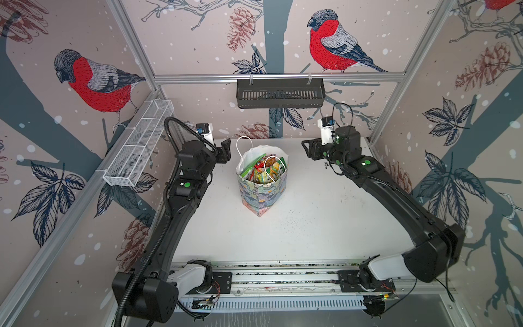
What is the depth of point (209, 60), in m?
0.912
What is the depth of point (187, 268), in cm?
60.1
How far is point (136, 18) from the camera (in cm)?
77.9
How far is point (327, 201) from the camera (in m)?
0.968
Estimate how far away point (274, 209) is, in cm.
93.7
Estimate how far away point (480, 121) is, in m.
0.608
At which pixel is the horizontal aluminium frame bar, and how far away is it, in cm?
(239, 78), 93.2 cm
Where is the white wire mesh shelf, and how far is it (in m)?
(125, 170), 0.710 m
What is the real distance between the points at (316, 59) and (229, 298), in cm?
105.3
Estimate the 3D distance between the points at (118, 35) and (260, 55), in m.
0.556
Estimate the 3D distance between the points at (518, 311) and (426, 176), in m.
0.447
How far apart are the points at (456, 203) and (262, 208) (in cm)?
71.1
